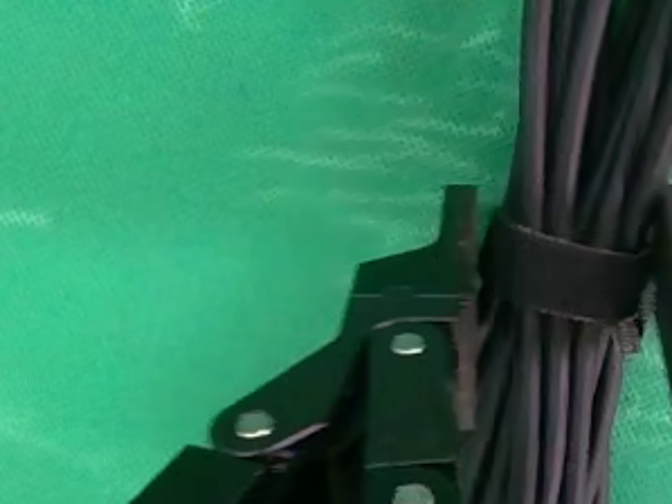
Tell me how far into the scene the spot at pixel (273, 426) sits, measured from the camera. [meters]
~0.112 m.
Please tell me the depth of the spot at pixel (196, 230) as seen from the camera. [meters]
~0.187 m.
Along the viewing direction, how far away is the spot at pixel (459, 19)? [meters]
~0.167 m.
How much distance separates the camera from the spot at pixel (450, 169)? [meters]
~0.173 m.
